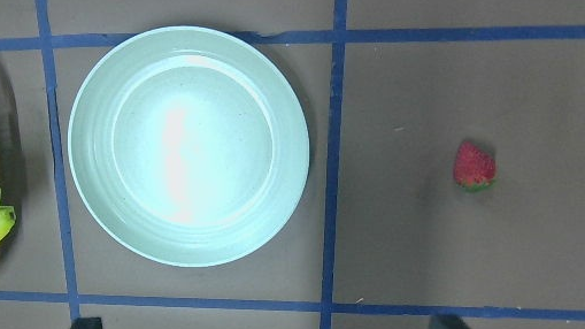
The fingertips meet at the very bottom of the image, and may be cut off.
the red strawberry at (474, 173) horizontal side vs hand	right
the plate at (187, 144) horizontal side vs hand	left
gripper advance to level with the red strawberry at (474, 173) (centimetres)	26.3
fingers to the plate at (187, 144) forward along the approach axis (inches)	11.9
